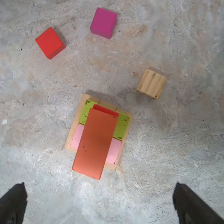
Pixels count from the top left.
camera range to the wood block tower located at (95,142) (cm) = 16.3
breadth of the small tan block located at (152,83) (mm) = 31
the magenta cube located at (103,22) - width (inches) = 1.2
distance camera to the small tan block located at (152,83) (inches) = 8.8
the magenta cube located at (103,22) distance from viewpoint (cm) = 23.1
